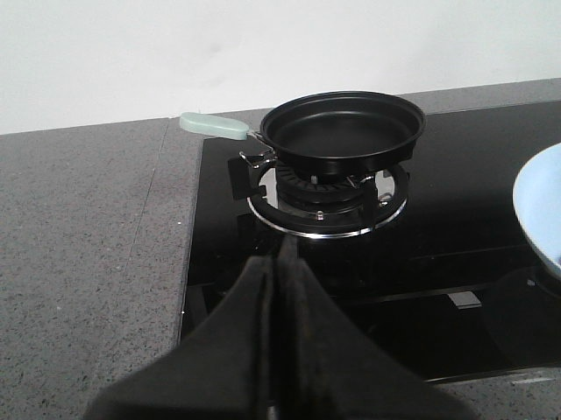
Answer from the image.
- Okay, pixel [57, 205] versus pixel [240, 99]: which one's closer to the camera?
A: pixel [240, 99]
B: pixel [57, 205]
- B
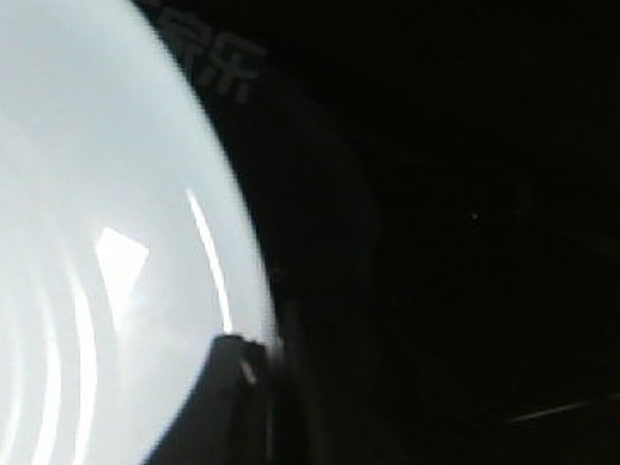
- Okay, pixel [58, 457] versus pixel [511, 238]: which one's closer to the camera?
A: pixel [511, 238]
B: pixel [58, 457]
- B
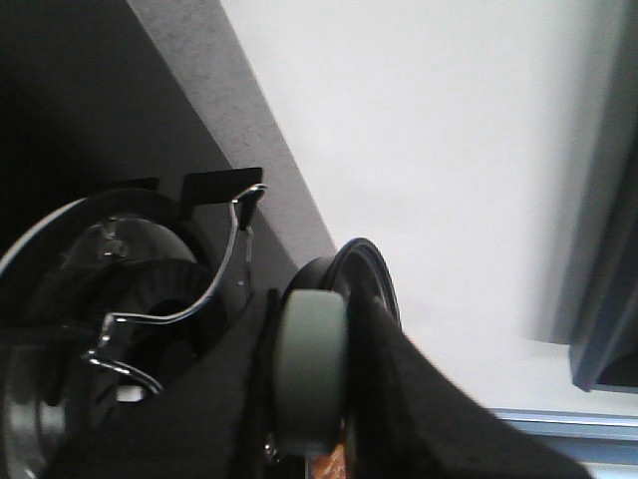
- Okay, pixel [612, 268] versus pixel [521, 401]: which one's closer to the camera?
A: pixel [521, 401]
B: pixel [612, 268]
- B
